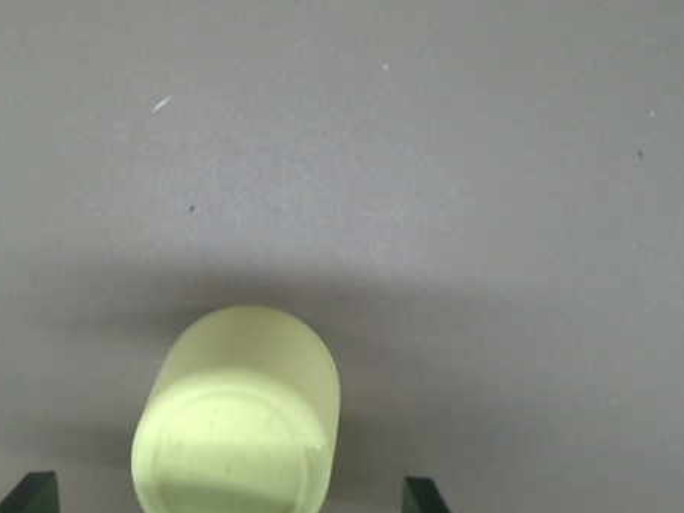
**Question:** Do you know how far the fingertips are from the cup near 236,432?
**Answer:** 1.8 centimeters

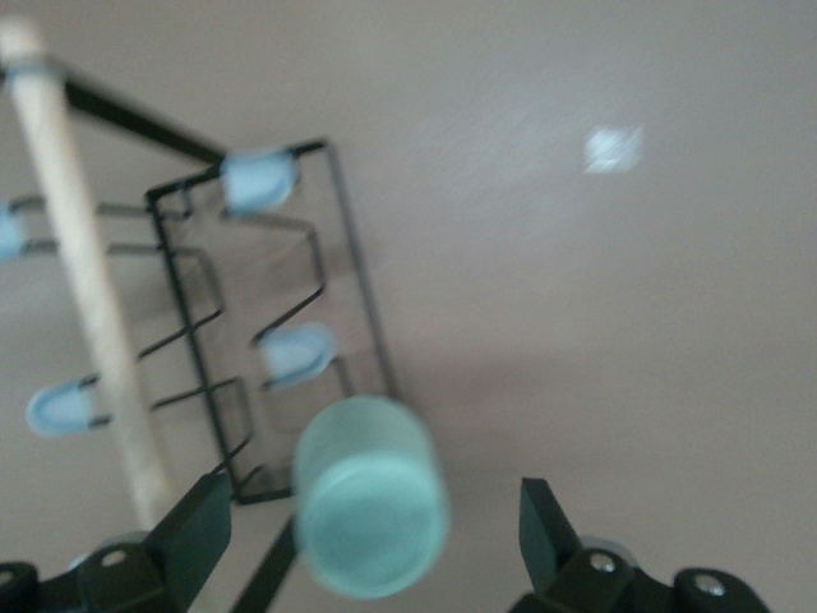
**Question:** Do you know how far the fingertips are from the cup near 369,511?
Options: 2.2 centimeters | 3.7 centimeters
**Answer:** 3.7 centimeters

